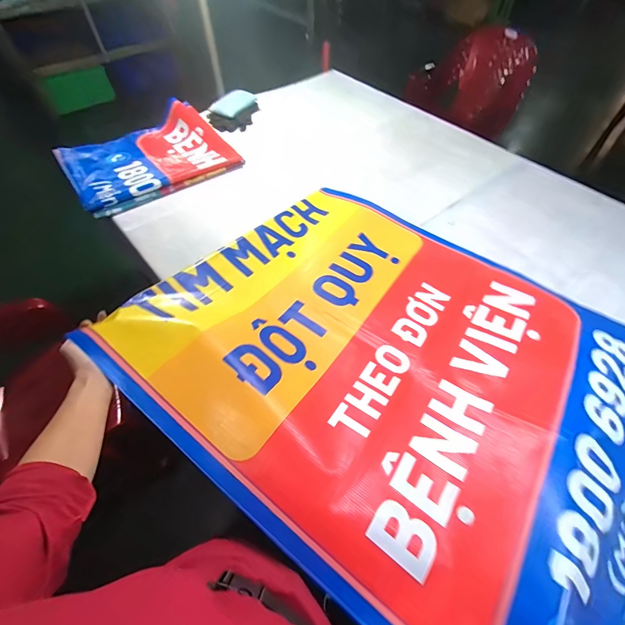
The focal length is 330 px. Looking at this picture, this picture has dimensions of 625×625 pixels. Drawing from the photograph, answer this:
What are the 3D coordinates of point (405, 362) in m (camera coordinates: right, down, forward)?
(0.187, 0.100, 0.665)

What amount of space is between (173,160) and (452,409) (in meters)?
1.166

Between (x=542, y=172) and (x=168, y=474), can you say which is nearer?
(x=542, y=172)

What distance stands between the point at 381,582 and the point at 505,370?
42.5cm

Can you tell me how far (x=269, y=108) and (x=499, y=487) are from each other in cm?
150.6

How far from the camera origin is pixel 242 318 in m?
0.656

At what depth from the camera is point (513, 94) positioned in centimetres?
170.2

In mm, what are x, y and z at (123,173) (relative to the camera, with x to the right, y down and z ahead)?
(-615, -454, 1080)

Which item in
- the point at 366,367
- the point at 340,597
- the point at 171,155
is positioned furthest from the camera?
the point at 171,155

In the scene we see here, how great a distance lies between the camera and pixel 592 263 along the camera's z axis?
2.911 feet

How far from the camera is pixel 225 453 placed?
499mm

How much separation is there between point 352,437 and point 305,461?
90 mm

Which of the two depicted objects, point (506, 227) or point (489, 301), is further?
point (506, 227)

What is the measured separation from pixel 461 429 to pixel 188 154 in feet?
3.902

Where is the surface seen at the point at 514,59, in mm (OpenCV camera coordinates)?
(1035, -1297, 1701)

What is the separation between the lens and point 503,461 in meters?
0.539

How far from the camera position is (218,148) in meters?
1.191

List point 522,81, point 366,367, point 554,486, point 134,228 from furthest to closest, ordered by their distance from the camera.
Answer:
point 522,81
point 134,228
point 366,367
point 554,486

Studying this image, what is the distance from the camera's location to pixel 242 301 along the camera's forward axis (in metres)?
0.695

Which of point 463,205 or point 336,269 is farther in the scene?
point 463,205

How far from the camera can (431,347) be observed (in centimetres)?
68.9

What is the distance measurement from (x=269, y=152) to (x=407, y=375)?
0.965m

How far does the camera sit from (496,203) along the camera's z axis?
1059mm
